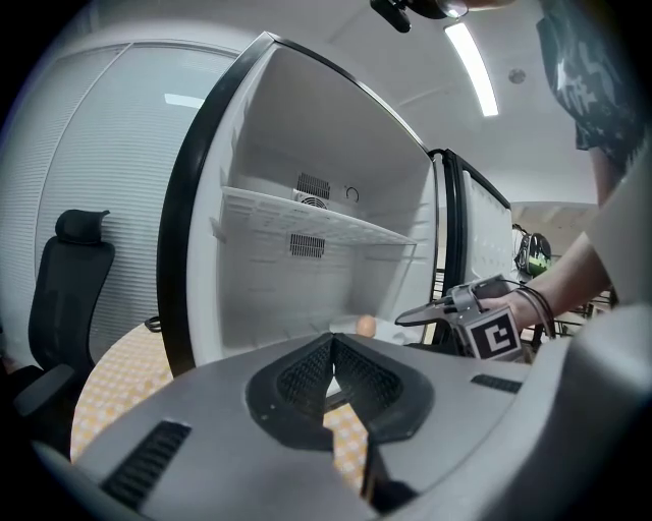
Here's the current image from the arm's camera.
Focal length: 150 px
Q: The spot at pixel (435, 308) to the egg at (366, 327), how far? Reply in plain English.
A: About 12.6 centimeters.
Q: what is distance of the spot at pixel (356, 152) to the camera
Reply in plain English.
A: About 29.0 centimeters from the camera.
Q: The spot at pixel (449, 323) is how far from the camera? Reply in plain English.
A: Somewhere near 17.6 centimeters.
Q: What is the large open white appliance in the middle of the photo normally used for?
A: It is normally used to keep food and drinks cold or frozen.
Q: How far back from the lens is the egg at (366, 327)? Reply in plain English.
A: I'd say 27.1 centimeters.
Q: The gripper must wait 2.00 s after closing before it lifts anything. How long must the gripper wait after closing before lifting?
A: 2.00 s
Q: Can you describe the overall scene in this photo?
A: A gripper's dark jaws point toward an open, mostly empty refrigerator compartment with a single shelf and a small brownish, rounded object near the bottom. On the right, a person's arm holds a device with a black and white square marker. An office chair and closed blinds are visible on the left.
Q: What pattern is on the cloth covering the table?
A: A yellow and white checked pattern
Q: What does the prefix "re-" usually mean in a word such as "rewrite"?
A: It usually means "again".
